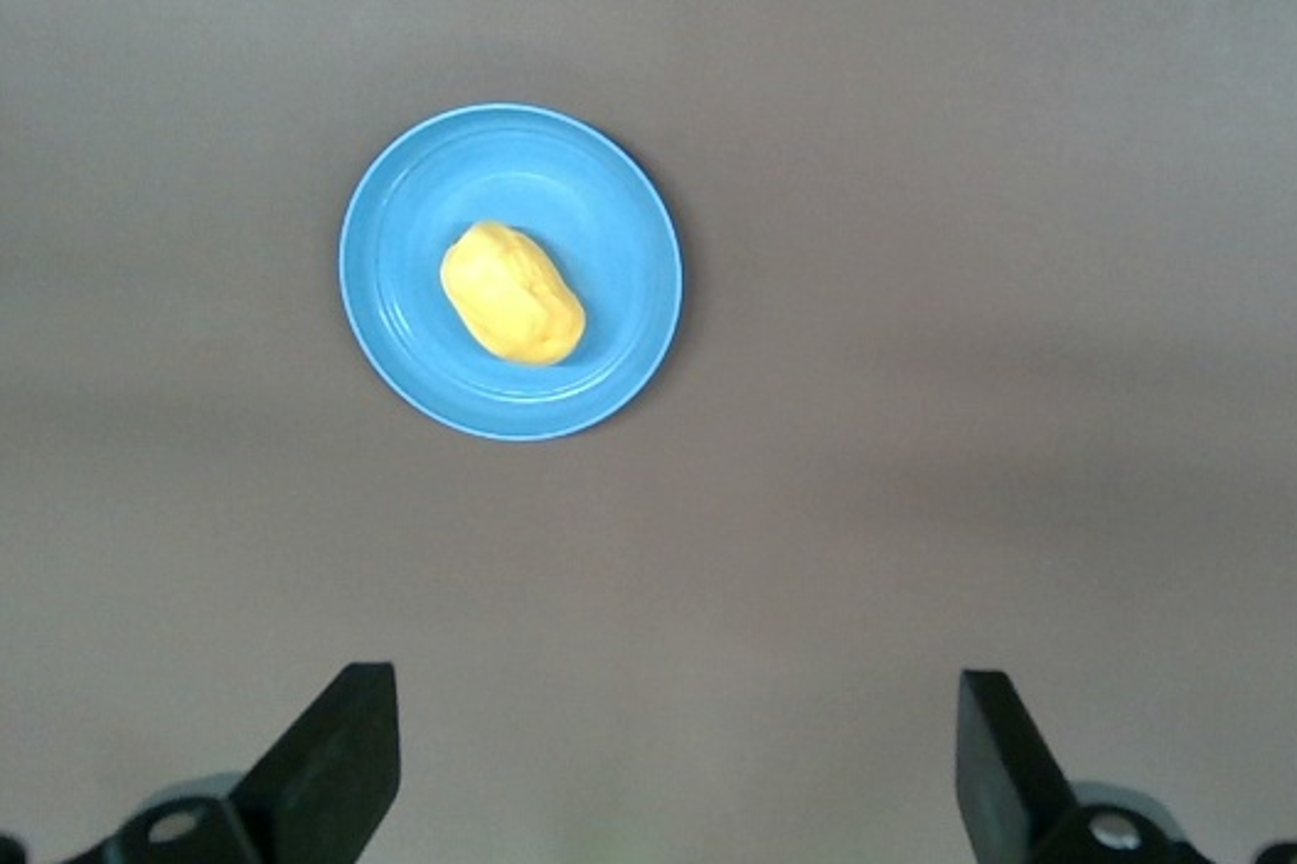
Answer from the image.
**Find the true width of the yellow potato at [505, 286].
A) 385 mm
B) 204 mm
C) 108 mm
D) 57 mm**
D)

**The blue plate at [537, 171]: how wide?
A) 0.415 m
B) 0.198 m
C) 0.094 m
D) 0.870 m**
B)

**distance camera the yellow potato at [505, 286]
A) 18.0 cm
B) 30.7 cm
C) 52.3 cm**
C)

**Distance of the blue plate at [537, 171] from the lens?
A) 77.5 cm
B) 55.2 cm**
B)

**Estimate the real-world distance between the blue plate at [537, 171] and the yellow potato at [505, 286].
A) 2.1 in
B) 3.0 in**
B)

